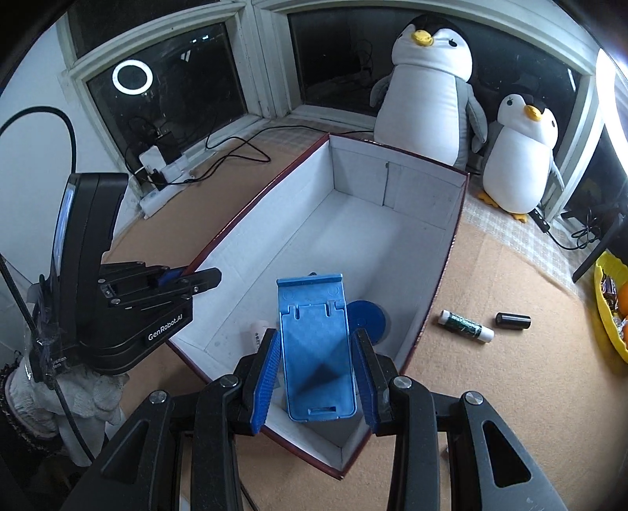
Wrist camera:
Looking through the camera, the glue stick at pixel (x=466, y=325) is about 220 millimetres away.
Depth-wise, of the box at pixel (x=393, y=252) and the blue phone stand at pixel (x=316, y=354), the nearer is the blue phone stand.
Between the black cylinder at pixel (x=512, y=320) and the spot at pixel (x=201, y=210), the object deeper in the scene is the spot at pixel (x=201, y=210).
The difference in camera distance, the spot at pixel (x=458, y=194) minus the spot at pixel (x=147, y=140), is -109 millimetres.
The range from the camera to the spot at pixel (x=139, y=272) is 164 millimetres.
